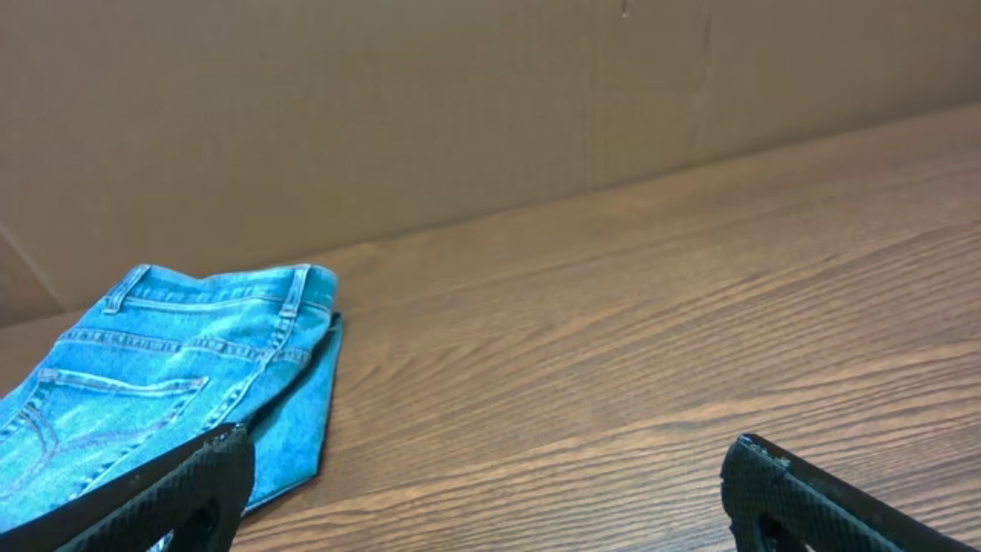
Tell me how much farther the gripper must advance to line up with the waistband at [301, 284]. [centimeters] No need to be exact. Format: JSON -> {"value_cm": 29}
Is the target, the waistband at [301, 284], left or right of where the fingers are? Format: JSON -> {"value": "left"}
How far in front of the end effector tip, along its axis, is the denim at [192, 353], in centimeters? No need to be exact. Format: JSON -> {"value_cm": 24}
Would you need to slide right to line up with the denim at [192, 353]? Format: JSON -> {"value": false}
